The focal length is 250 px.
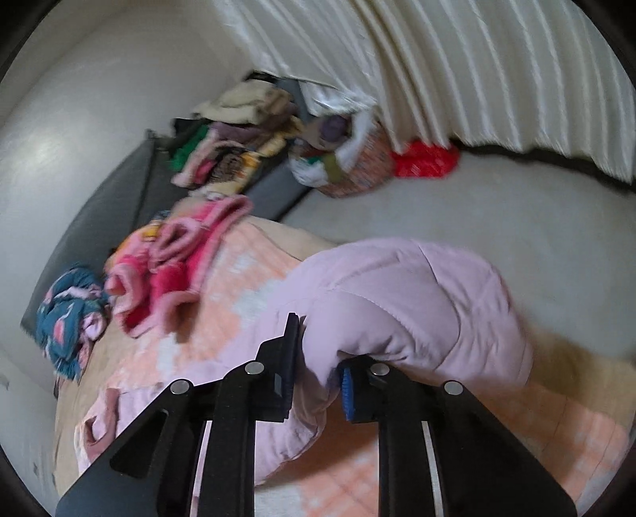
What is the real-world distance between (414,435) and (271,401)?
4.3 centimetres

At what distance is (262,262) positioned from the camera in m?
0.397

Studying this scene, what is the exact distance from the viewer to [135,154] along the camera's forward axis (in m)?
1.357

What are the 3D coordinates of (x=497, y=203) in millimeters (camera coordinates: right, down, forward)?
(753, -244, 794)

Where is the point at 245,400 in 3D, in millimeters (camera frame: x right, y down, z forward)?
(-21, 40, 61)

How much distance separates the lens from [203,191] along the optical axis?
132.6cm

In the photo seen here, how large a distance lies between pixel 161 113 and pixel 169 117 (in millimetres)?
85

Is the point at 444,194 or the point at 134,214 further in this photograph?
the point at 134,214

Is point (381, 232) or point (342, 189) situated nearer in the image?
point (381, 232)

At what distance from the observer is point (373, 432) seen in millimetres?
147

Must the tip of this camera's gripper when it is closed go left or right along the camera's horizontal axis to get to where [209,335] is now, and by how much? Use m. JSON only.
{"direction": "left", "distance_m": 0.167}

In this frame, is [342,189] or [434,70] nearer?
[434,70]

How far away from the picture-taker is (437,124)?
2.943ft

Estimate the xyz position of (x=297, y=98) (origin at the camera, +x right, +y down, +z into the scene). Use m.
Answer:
(-0.117, -1.016, 1.281)

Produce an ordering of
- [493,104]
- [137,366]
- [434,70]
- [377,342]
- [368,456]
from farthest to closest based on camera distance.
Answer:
1. [434,70]
2. [493,104]
3. [137,366]
4. [368,456]
5. [377,342]

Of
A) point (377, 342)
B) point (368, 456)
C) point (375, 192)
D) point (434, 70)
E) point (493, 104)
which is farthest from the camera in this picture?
point (375, 192)

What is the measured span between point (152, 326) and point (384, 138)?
1.197 meters

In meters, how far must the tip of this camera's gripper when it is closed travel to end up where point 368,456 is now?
0.116

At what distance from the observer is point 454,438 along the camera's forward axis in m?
0.044

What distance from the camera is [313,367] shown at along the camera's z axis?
89mm

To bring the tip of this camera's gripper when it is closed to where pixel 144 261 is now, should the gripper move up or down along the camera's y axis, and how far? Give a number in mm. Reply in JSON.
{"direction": "up", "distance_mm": 36}

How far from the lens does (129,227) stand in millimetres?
1403

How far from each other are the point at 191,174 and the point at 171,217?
1.089 feet

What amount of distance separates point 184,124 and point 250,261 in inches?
62.16

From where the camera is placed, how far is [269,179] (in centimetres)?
135.7

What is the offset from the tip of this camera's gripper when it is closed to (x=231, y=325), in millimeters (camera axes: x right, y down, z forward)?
(-124, 56, 199)

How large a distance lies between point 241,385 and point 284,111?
155.7 cm
